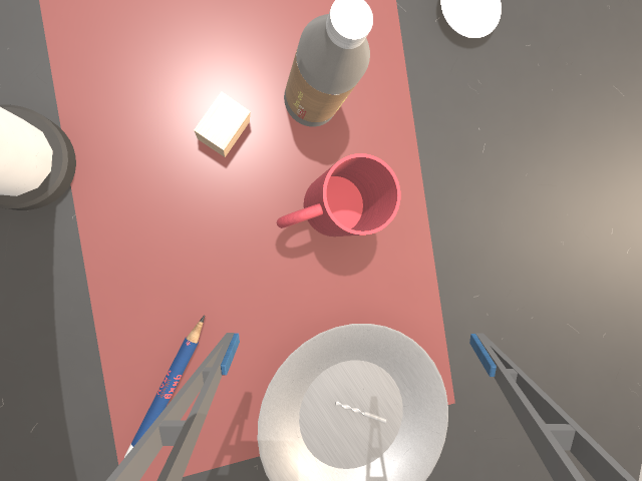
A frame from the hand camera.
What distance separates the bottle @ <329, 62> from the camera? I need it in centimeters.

28.0cm.

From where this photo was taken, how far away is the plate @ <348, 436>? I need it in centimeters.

40.2cm.

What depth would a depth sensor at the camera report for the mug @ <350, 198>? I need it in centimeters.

40.4cm.

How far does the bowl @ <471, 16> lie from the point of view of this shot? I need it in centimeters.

43.6cm.

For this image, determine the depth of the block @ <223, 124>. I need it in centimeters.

35.1cm.

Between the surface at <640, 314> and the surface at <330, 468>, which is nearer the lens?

The surface at <330, 468>.

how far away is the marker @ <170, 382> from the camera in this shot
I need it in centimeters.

35.6cm.

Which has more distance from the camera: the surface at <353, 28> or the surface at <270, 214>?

The surface at <270, 214>.

